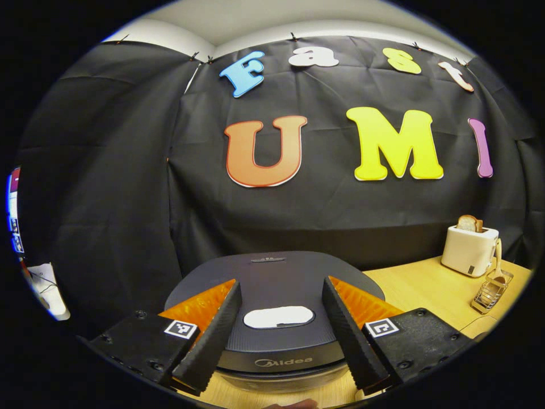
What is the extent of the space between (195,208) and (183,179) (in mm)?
142

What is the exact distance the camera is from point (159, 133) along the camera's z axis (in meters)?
0.627

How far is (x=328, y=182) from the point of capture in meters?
0.532

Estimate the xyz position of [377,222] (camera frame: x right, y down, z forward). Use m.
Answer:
(0.323, 0.063, 0.488)

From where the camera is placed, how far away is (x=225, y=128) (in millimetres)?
659

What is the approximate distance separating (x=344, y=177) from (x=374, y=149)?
14.9 centimetres

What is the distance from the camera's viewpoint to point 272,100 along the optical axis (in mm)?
606

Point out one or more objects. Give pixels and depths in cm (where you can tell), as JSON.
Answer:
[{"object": "dark rice cooker", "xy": [275, 272]}, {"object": "white oval button", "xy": [279, 317], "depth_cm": 11.5}, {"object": "chopstick holder", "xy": [491, 291]}]

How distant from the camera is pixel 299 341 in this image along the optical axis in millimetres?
85

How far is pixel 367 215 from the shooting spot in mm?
497

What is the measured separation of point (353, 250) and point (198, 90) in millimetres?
1083

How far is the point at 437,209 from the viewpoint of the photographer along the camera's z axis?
0.411m

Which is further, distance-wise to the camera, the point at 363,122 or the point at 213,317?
the point at 363,122

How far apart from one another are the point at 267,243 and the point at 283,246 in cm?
5.6

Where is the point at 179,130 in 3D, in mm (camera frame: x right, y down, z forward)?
(-429, -376, 675)

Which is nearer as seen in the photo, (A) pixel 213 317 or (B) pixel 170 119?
(A) pixel 213 317

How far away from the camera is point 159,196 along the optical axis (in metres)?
0.638

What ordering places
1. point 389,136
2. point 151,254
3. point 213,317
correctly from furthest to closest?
point 151,254 > point 389,136 > point 213,317
